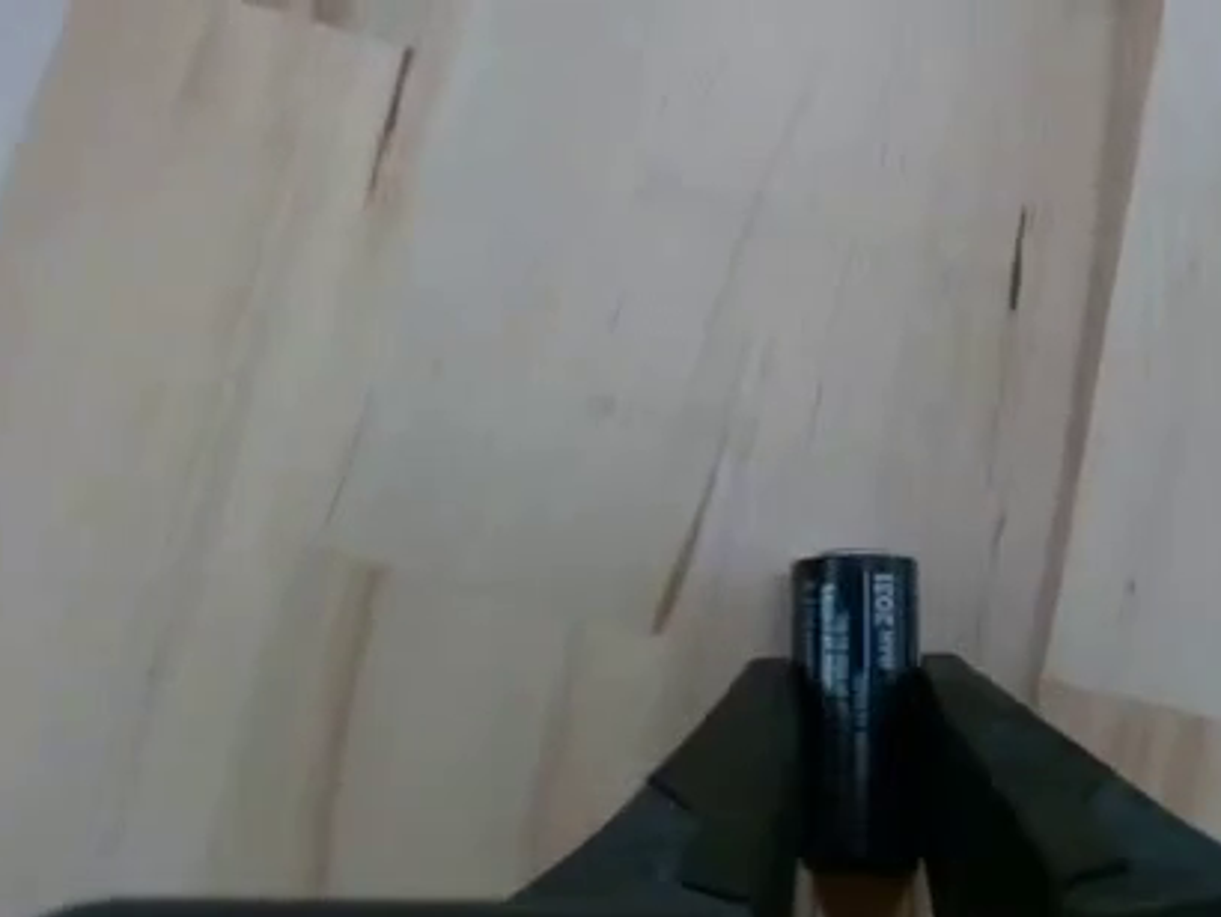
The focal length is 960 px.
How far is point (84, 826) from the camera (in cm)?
9.8
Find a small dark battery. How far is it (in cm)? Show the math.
Location: (853, 585)
Endpoints: (856, 552), (856, 870)
Span in pixels = 870 - 552 = 318 px
True span: about 3.2 cm
Depth = focal length * true span / span in pixels = 960 * 3.2 / 318 = 9.7 cm
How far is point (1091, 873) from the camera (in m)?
0.064
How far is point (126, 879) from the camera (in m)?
0.097
